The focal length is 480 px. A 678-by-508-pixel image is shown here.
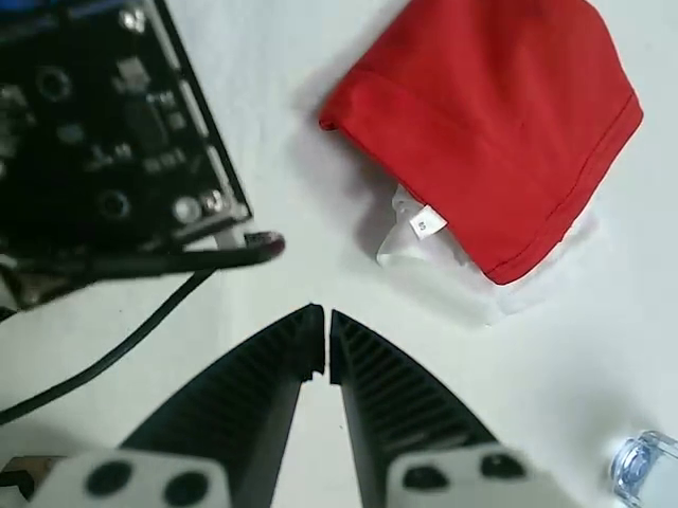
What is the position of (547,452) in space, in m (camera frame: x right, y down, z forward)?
(0.141, 0.140, 0.339)

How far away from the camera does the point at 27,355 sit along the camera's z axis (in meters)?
0.254

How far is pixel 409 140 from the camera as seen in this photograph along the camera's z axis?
0.251 meters

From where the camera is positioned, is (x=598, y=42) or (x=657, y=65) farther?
(x=657, y=65)

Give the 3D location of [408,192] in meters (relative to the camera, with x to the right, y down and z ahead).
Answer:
(0.032, -0.033, 0.253)

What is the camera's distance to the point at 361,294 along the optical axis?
294 mm

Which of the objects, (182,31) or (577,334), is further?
(577,334)

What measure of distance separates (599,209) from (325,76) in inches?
8.05

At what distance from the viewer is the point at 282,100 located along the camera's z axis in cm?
27.1

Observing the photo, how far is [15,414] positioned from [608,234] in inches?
14.98

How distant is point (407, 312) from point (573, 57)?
0.173m

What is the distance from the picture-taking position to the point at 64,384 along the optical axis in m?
0.260

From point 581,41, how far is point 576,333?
0.622 ft

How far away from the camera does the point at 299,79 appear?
0.272 m

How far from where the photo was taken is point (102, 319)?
10.27 inches

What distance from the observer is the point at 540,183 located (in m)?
0.262

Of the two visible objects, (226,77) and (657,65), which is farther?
(657,65)
